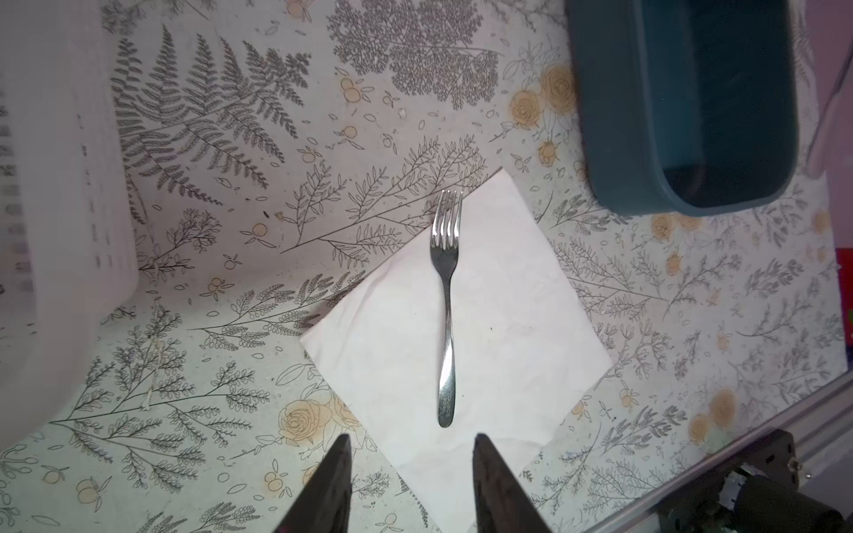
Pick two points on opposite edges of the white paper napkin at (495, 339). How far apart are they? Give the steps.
Actual span ~ 19.8 cm
Edges: (372, 436), (568, 283)
Apparent span = sqrt((568 - 372)**2 + (436 - 283)**2) = 249 px
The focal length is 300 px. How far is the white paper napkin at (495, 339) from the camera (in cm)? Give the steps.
Distance = focal length * actual span / apparent span = 300 * 19.8 / 249 = 23.9 cm
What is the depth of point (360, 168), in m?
0.212
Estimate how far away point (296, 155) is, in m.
0.200
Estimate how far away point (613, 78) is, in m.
0.218
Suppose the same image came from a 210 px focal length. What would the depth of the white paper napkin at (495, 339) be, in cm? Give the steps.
Distance = focal length * actual span / apparent span = 210 * 19.8 / 249 = 16.7 cm
